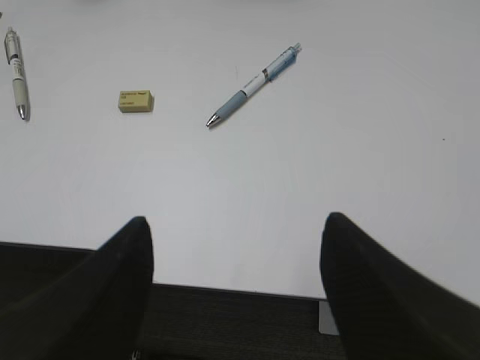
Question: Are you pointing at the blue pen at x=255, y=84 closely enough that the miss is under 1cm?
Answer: no

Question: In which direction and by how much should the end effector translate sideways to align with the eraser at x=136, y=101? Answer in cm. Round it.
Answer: My estimate is 10cm to the left.

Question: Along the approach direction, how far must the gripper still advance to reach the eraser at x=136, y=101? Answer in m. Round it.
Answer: About 0.28m, forward only.

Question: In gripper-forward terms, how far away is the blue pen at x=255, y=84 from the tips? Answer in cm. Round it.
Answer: Approximately 29cm.

